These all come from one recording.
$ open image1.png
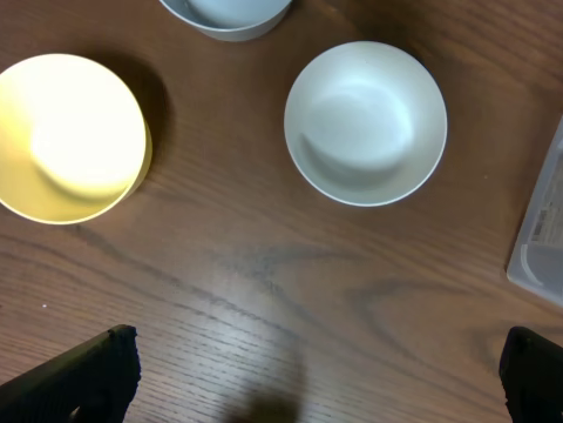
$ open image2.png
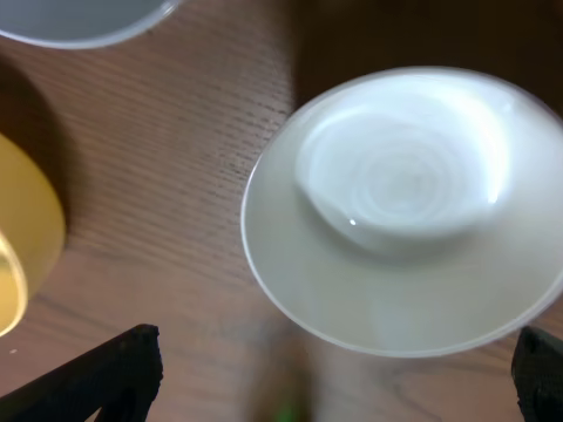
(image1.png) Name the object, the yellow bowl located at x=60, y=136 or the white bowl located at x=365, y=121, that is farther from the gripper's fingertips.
The yellow bowl.
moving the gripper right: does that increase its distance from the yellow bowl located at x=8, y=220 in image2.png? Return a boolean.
True
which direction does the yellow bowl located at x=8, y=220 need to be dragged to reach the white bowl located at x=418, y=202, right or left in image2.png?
Right.
